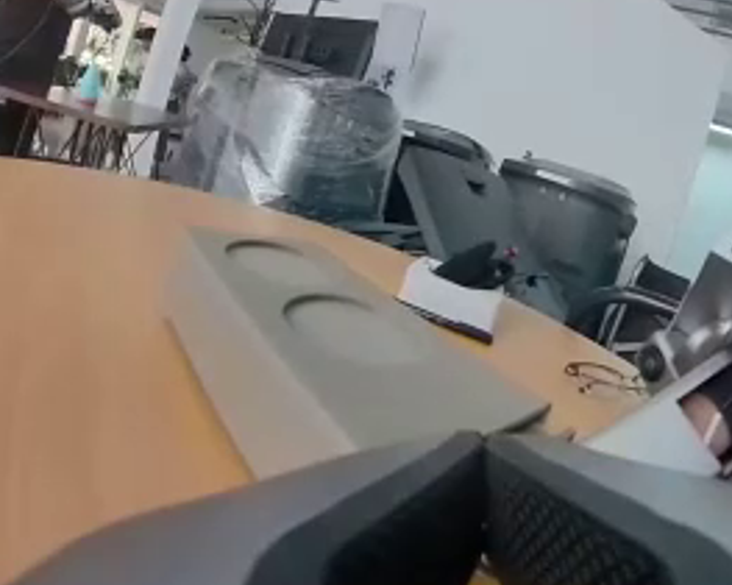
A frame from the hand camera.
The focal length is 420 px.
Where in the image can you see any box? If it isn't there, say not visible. column 321, row 352
